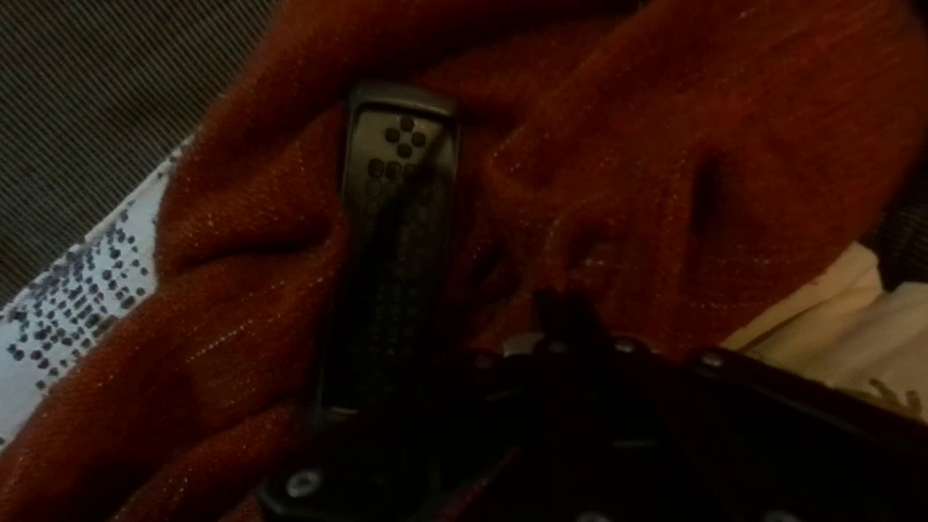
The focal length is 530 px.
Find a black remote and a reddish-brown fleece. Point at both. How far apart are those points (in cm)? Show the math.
Black remote: at (401, 147), depth ≈ 22.3 cm
Reddish-brown fleece: at (694, 131), depth ≈ 20.4 cm
Difference across the image ≈ 11.5 cm
Depth difference = 22.3 - 20.4 = 1.9 cm
Total distance = √(difference across the image² + depth difference²) = √(11.5² + 1.9²) = 11.7 cm
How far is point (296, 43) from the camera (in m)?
0.22
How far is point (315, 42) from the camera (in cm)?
21.7
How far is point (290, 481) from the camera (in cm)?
8.6
